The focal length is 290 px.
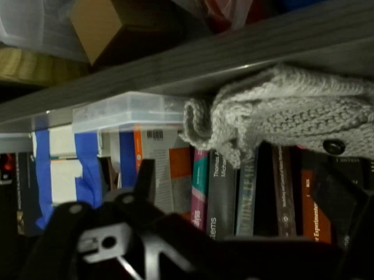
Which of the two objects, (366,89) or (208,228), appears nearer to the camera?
(366,89)

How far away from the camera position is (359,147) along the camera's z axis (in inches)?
9.74

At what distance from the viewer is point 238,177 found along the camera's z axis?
1.177 feet

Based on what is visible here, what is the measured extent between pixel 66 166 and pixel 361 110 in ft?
1.247

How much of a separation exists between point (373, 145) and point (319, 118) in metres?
0.049

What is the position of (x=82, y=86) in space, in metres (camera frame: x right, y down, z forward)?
(-0.095, -0.049, 0.257)

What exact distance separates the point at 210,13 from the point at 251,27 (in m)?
0.189

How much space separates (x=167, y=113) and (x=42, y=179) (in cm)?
33.3

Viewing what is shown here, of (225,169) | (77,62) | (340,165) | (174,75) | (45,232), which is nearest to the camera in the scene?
(45,232)

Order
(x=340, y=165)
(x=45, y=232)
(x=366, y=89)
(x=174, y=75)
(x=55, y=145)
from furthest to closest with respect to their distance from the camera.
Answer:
(x=55, y=145)
(x=340, y=165)
(x=366, y=89)
(x=174, y=75)
(x=45, y=232)

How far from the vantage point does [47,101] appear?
0.289m

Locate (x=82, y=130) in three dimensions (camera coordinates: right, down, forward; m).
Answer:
(-0.095, -0.009, 0.259)

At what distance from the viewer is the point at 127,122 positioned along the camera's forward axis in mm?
216

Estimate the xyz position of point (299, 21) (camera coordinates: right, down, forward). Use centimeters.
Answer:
(6.0, -6.3, 15.4)

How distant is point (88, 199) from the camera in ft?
1.278

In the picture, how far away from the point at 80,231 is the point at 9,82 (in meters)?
0.554

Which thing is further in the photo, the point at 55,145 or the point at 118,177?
the point at 55,145

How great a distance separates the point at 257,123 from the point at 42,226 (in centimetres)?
41.6

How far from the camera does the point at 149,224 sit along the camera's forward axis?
0.093 metres

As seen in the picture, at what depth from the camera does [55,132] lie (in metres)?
0.437

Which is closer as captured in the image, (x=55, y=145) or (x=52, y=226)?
(x=52, y=226)

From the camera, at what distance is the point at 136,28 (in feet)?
1.361

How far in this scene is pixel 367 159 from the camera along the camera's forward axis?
0.293 metres
